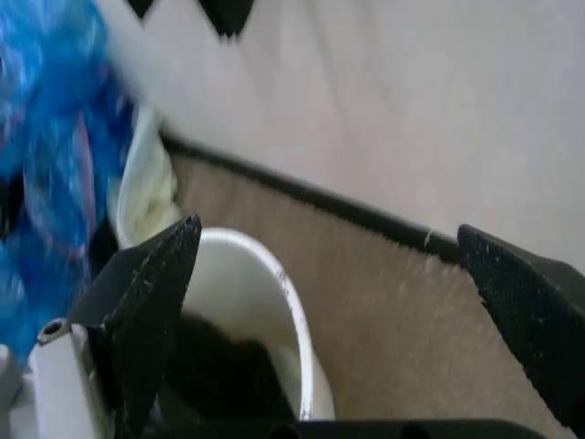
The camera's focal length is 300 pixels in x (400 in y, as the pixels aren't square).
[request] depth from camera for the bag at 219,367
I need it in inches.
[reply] 18.1 inches
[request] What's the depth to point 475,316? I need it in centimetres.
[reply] 46.8 centimetres
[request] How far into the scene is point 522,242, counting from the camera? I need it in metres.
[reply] 0.403 metres
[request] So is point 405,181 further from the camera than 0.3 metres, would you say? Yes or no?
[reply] yes
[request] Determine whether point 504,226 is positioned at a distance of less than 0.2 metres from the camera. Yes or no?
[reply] no
